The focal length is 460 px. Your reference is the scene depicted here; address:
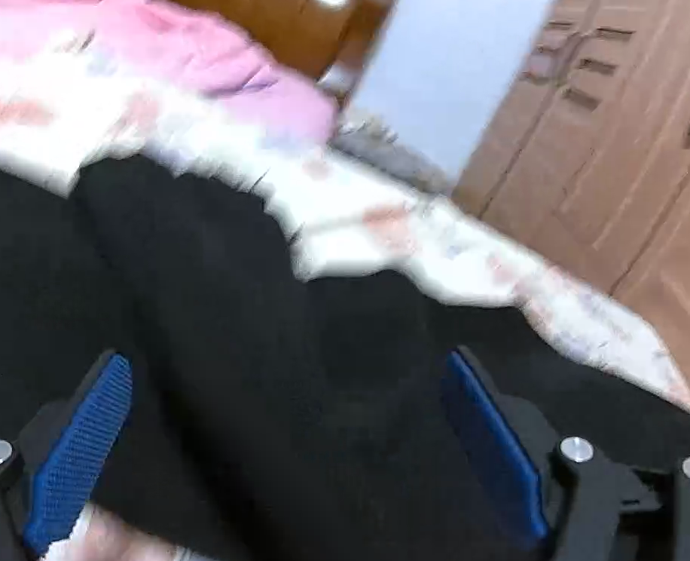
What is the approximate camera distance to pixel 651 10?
36.61 inches

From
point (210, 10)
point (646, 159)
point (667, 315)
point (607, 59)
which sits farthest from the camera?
point (210, 10)

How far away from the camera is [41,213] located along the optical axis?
231 mm

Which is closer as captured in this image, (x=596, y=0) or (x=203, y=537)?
(x=203, y=537)

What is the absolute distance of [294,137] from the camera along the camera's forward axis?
599mm

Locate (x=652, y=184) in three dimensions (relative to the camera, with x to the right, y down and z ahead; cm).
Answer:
(68.9, -18.9, 85.1)

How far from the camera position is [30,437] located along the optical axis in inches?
2.88

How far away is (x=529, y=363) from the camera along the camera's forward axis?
363 millimetres

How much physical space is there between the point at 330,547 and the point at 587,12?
1.746m

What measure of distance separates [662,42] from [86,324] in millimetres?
1330

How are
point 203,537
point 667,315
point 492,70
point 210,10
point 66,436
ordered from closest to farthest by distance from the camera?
point 66,436 < point 203,537 < point 667,315 < point 210,10 < point 492,70

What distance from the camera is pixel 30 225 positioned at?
21.8cm

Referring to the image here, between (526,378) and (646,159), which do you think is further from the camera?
(646,159)

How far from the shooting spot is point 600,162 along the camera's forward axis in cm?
106.0

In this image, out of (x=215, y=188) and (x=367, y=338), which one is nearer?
(x=367, y=338)

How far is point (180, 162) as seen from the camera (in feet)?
1.354

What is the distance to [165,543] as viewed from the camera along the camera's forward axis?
151 millimetres

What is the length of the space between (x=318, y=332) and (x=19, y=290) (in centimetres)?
16.7

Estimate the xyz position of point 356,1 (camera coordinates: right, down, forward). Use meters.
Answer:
(0.069, -1.033, 1.517)

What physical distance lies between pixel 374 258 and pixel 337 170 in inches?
7.33

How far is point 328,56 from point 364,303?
1513mm

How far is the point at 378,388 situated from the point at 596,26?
1535 mm

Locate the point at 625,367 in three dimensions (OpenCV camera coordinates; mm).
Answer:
(369, 120, 523)
